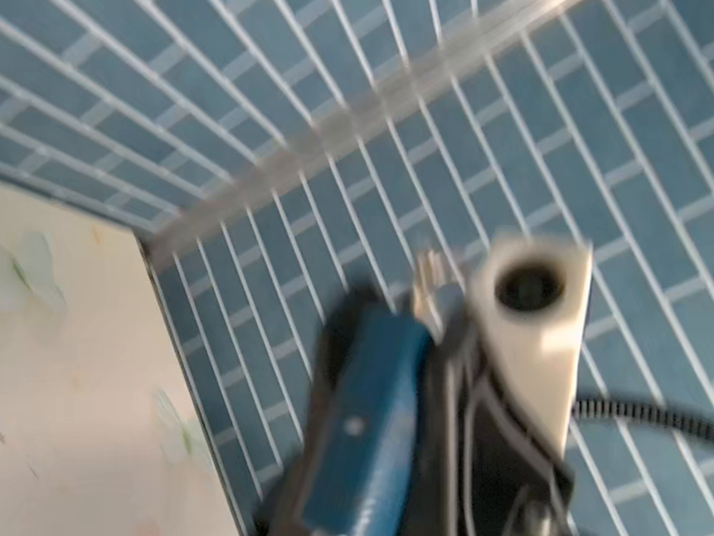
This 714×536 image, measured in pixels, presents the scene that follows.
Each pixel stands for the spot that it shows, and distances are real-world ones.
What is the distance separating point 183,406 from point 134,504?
157 mm

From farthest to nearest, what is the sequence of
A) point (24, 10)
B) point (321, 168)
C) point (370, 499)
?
point (321, 168), point (24, 10), point (370, 499)

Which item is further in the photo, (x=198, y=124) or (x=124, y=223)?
(x=124, y=223)

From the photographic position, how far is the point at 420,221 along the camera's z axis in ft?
2.291

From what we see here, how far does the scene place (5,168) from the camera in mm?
478

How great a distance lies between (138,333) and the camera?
1.956 feet

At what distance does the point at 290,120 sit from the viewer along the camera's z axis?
0.613m

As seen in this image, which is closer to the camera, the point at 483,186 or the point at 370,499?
the point at 370,499

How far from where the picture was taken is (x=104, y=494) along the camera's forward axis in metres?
0.436

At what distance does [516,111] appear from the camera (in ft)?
2.261

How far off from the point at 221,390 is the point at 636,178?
21.19 inches

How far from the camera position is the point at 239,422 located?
71.2cm

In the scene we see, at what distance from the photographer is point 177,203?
650mm

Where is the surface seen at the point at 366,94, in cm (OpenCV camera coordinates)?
(0.4, -16.9, 63.6)

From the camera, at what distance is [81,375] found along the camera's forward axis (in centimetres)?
47.9

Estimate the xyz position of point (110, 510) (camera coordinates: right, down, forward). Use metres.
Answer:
(-0.210, 0.192, 0.433)

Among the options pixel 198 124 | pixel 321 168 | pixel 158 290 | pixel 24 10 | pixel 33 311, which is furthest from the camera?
pixel 321 168

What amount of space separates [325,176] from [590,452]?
1.414 ft

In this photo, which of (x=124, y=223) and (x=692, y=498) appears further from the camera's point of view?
(x=124, y=223)

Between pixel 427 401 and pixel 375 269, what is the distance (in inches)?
23.41

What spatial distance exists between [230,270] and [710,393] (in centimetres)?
55.7

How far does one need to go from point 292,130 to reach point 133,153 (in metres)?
0.173

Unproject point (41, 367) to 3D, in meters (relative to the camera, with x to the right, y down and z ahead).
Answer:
(-0.267, 0.078, 0.438)
